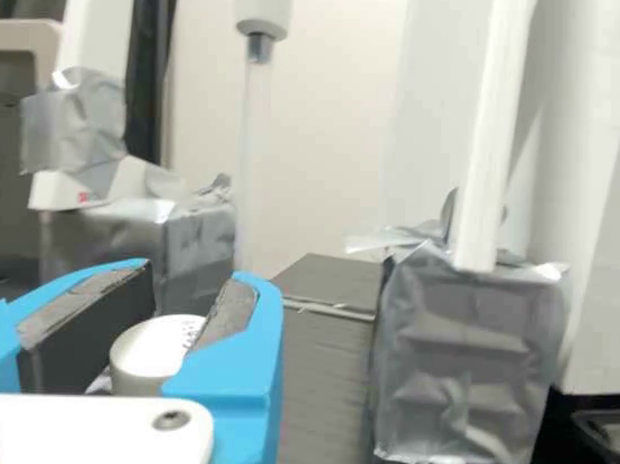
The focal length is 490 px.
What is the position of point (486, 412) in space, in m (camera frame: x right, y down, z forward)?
(0.096, 0.098, 0.261)

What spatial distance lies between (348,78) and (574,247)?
2.725 ft

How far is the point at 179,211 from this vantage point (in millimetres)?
330

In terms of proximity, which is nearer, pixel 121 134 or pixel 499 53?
pixel 499 53

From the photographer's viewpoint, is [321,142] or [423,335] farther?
[321,142]

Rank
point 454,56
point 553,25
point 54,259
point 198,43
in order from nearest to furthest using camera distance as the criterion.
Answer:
point 553,25 < point 54,259 < point 454,56 < point 198,43

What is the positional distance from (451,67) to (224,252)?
0.737ft

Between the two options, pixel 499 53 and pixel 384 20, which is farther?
pixel 384 20

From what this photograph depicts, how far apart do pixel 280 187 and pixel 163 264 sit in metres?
0.810

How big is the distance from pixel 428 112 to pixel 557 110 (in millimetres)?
142

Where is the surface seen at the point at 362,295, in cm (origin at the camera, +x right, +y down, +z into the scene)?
(6.0, 7.4, 56.0)

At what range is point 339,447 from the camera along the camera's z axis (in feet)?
0.898

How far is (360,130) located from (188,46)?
17.89 inches

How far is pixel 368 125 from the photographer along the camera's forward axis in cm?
103.1

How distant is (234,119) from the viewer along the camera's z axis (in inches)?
44.96

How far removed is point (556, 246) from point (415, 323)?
10.2 centimetres

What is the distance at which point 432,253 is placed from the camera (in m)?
0.249

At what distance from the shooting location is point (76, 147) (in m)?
0.316

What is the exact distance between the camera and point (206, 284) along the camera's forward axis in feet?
1.190

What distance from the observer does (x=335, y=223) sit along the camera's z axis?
1086 millimetres

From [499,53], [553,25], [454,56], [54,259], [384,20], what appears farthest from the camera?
[384,20]

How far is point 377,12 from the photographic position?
3.251 ft

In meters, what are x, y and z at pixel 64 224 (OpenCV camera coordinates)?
(-0.161, -0.005, 0.330)
